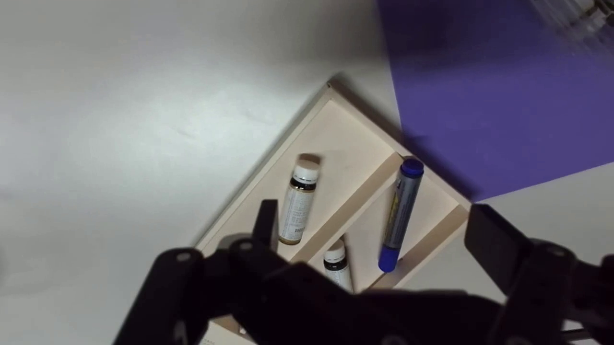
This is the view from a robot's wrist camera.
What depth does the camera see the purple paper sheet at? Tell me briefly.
Maybe 302 mm.
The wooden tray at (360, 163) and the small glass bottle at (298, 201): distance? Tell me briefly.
Approximately 67 mm.
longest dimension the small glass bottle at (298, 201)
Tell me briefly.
80 mm, roughly.
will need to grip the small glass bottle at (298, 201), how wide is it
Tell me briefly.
Maybe 24 mm.
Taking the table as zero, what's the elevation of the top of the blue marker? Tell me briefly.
It reaches 29 mm.
